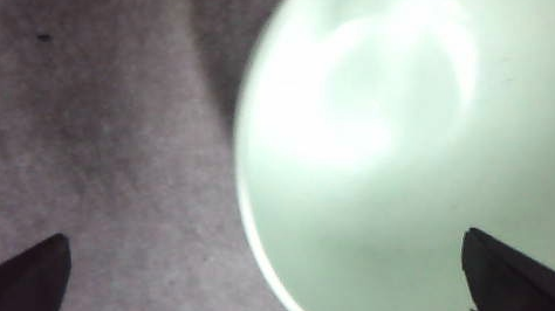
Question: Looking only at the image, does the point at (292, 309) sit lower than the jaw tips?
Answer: Yes.

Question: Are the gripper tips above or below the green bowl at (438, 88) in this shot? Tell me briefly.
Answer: In the shot, the gripper tips are below the green bowl at (438, 88).

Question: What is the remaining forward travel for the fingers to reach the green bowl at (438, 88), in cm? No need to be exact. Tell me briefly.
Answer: About 9 cm along the axis.

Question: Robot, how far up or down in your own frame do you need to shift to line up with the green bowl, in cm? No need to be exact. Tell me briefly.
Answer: It's 1 cm up.

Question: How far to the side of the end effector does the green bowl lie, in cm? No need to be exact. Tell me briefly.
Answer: From here, 6 cm right.

